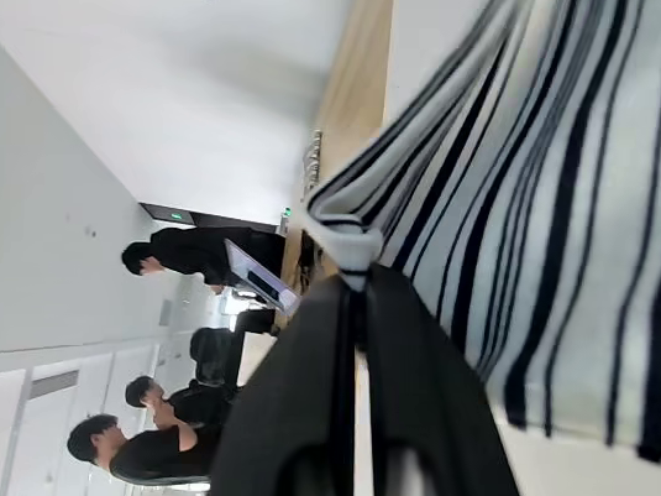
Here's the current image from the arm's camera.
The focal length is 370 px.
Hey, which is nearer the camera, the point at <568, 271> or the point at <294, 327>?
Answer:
the point at <294, 327>
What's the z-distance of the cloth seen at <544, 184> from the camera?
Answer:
106 millimeters
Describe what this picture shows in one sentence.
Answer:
A sideways view from a gripper shows its dark jaws at a piece of black-and-white striped fabric on a pale surface, with several dark-haired people in black clothes and a laptop in a bright room behind.
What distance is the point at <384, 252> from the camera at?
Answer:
120 millimeters
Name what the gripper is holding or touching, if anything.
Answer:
Black-and-white striped fabric
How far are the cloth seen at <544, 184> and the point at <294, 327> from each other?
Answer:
82 millimeters
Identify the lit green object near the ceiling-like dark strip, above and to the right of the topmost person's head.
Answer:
A green lit sign
